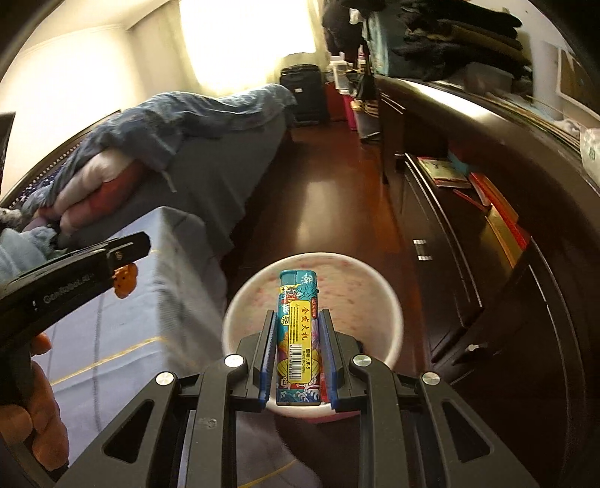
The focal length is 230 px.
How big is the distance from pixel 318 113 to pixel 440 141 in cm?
202.2

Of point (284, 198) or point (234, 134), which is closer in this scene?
point (234, 134)

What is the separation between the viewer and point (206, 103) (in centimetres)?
64.1

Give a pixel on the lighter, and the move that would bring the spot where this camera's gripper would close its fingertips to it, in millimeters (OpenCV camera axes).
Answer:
(298, 338), offset (0, 4, -19)

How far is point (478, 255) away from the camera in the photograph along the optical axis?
342 mm

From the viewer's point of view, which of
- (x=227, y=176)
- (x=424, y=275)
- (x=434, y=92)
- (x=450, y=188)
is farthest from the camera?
(x=227, y=176)

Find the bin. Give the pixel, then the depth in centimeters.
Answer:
[390,312], 25.6 centimeters

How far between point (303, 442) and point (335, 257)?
513mm

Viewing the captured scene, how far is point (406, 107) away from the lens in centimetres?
53.0

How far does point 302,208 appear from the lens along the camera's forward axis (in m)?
1.19

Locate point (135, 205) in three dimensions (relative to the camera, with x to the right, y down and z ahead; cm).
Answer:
(-40.3, -13.2, 46.1)

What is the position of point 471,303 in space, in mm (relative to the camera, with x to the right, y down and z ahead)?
(300, 79, 306)

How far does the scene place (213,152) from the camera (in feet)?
2.39

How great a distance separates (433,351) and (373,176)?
3.677ft

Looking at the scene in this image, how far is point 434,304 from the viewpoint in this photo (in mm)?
501

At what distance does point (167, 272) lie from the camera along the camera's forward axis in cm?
28.6

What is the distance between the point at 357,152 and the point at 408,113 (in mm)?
1095

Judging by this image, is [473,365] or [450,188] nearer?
[473,365]

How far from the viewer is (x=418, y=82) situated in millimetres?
402
